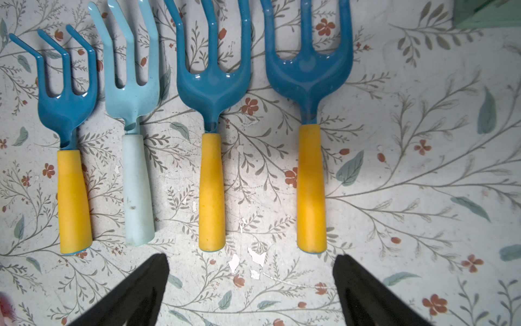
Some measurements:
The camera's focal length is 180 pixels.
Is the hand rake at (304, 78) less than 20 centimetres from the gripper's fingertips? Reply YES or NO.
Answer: YES
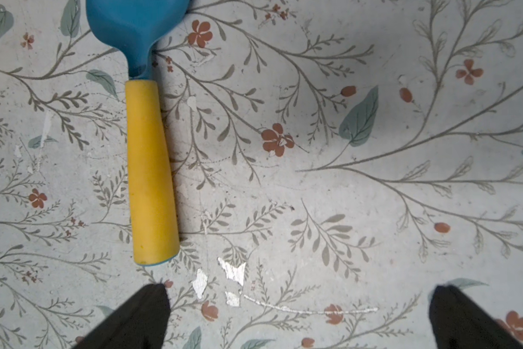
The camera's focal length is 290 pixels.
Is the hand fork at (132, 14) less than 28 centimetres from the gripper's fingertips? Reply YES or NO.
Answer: YES
